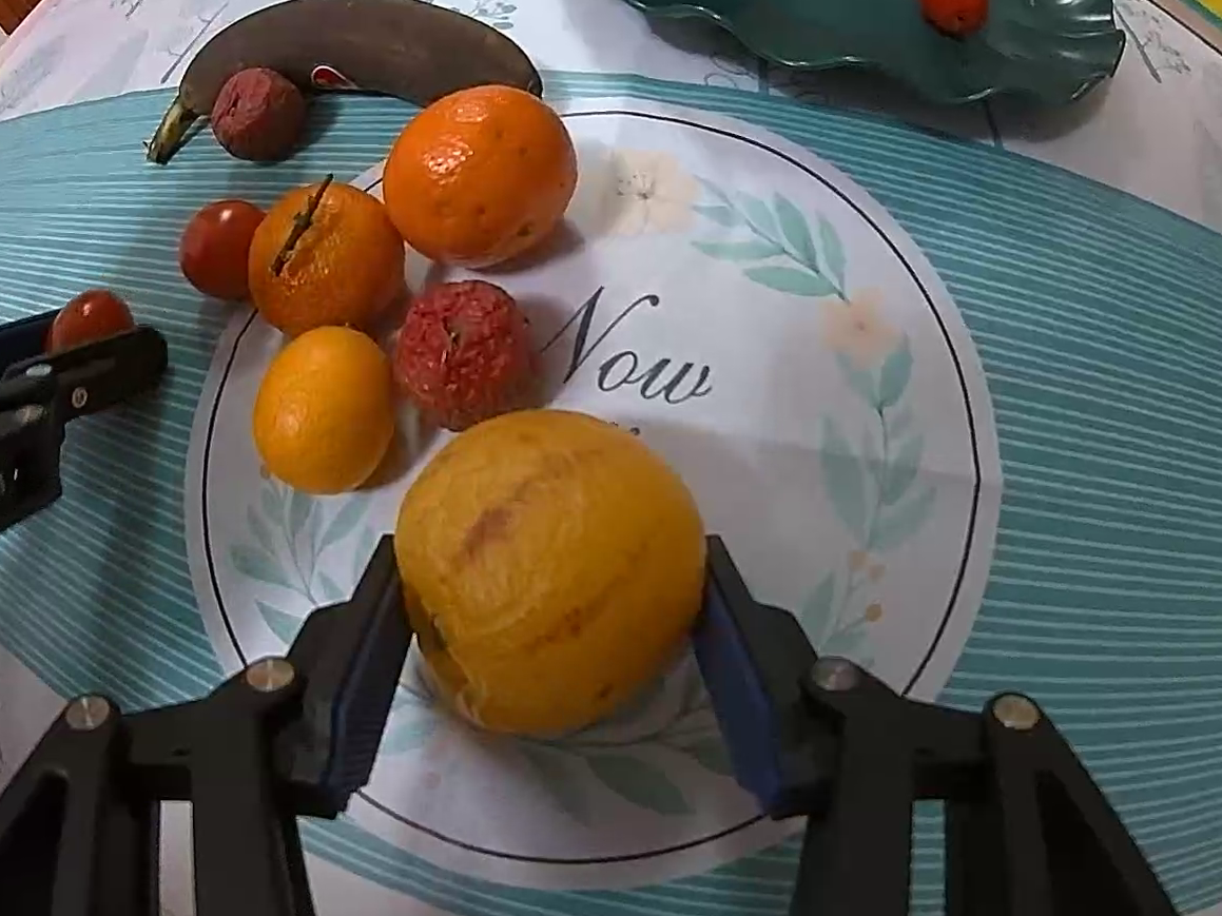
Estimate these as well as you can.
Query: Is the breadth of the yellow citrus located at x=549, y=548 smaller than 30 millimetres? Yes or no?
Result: no
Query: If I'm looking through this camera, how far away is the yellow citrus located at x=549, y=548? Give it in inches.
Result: 3.5
